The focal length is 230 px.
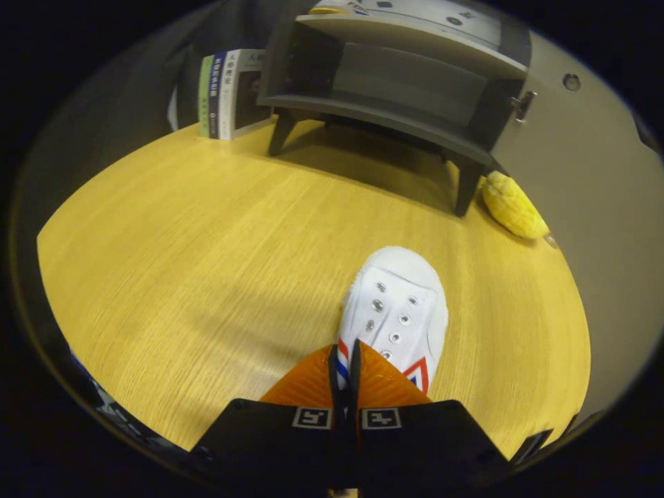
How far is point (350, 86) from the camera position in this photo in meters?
0.403

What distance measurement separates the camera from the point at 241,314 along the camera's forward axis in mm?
158

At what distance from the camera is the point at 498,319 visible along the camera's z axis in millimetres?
183

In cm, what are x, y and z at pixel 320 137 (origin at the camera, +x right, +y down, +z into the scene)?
(-2.7, -24.5, 39.2)

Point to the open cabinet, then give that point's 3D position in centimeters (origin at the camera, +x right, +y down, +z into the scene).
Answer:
(385, 87), at (11.1, -42.4, 38.3)

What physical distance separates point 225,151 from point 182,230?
0.195 metres

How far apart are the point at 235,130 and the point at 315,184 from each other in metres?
0.232

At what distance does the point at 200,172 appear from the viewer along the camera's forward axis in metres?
0.272

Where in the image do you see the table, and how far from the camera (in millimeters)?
[190,262], 183 millimeters

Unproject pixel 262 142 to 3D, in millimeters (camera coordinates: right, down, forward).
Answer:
(-121, -208, 341)

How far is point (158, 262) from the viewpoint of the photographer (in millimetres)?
181

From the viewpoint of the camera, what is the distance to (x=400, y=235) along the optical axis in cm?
23.5

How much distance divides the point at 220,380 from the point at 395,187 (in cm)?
32.2

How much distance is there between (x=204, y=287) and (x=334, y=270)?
112mm

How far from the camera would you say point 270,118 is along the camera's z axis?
1.303ft

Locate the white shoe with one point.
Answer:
(393, 311)

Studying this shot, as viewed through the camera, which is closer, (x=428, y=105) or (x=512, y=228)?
(x=512, y=228)

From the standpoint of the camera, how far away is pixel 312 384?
91 millimetres

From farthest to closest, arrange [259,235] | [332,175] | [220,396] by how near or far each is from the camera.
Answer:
[332,175], [259,235], [220,396]

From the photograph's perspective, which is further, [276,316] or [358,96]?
[358,96]
